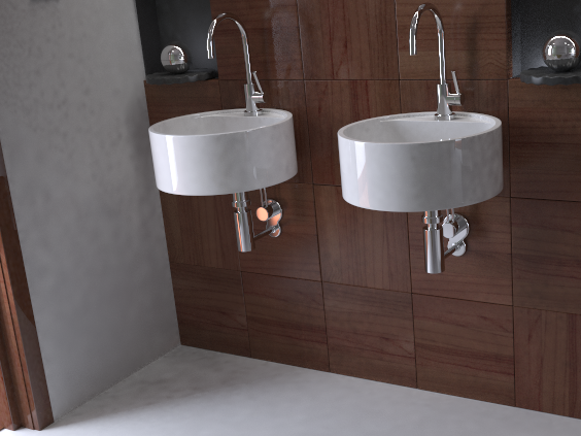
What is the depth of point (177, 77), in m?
2.925
